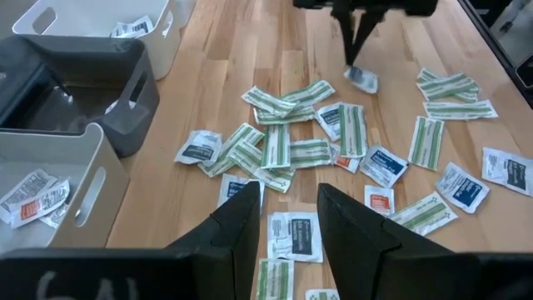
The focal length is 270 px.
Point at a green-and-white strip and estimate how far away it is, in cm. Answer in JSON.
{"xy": [425, 151], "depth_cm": 34.0}
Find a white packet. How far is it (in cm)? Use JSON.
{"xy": [295, 238], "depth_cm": 27.7}
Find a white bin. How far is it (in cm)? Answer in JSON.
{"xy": [77, 157], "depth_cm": 32.1}
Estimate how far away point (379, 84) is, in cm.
40.9
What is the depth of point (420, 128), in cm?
36.0
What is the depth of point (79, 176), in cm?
32.0
